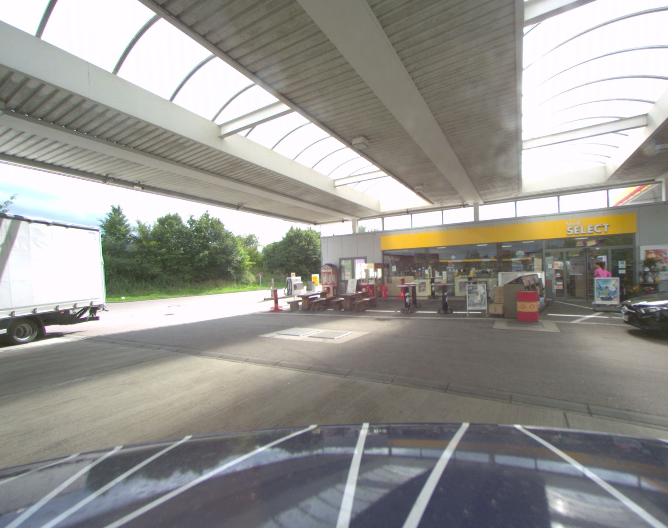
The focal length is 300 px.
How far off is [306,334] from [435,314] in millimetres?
5353

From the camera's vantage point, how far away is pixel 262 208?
15.1 meters

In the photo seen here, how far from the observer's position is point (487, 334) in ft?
24.1

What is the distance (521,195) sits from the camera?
12683 mm

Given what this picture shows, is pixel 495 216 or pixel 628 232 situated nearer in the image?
pixel 628 232

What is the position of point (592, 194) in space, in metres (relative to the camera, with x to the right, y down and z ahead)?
(11.39, -3.08, 11.92)

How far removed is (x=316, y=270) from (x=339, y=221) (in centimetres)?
2733

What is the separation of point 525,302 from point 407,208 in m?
8.87

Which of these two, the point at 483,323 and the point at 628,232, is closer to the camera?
the point at 483,323

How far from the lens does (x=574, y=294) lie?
45.9 ft

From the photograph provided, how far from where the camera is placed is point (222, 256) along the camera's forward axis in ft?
109

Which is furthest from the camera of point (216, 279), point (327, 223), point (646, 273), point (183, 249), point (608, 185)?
point (216, 279)

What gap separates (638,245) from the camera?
10.7 m

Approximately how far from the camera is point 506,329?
7844 millimetres

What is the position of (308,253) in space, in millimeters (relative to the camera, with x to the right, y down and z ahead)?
(-3476, -1476, 43495)

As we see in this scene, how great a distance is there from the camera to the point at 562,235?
12135mm

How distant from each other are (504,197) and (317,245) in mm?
32848

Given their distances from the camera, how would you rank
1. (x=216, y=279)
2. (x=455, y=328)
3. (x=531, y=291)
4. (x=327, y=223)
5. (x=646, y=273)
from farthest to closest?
(x=216, y=279) → (x=327, y=223) → (x=646, y=273) → (x=531, y=291) → (x=455, y=328)

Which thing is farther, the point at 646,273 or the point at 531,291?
the point at 646,273

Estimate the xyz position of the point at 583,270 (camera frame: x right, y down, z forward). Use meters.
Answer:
(12.29, 0.29, 13.28)

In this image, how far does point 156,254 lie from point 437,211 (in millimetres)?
26112

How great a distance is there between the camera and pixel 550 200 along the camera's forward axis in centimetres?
1284

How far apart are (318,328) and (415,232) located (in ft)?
29.0
